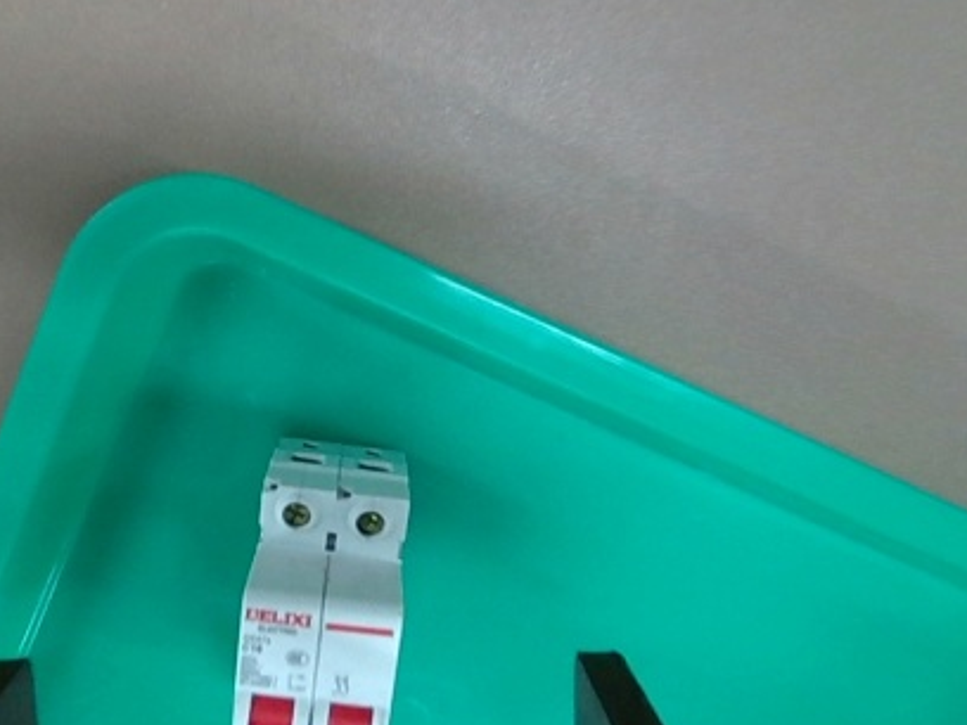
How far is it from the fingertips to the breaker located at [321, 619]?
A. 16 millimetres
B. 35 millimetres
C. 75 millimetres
B
